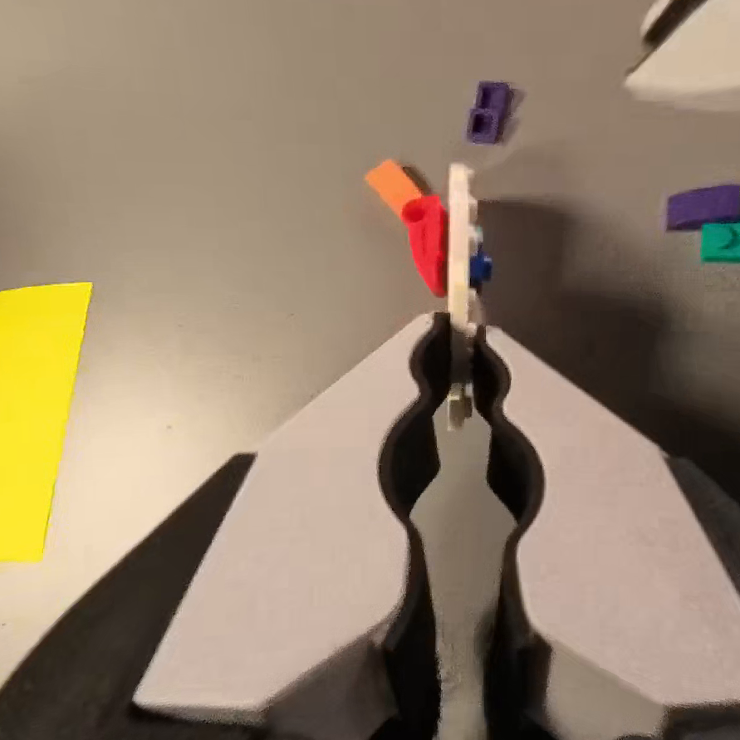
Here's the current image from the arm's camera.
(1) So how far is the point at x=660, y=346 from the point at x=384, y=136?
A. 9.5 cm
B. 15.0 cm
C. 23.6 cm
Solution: A.
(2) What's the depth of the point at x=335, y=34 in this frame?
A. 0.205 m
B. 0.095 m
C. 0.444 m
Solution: A.
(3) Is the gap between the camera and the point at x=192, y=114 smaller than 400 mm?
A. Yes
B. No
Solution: A.
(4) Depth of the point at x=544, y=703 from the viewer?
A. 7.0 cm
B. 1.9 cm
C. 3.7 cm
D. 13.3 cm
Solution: A.
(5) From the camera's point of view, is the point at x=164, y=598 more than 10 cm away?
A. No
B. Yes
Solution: A.
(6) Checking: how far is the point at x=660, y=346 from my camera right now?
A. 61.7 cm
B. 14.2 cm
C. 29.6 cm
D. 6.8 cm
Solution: B.
